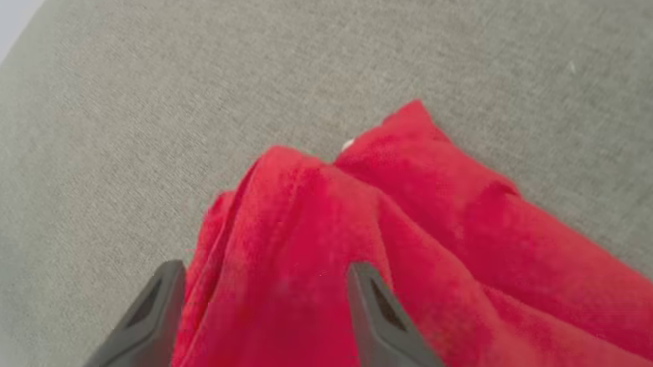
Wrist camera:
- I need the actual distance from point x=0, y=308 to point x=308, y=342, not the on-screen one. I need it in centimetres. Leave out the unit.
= 24
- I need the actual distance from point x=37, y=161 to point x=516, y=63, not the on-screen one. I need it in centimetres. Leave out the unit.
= 28
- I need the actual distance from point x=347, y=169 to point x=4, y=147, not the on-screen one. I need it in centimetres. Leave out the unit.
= 26
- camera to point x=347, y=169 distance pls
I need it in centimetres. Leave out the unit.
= 17
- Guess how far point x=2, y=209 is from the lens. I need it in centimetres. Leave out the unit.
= 26
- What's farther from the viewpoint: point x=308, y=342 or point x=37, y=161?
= point x=37, y=161
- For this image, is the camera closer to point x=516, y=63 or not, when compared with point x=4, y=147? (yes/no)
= yes
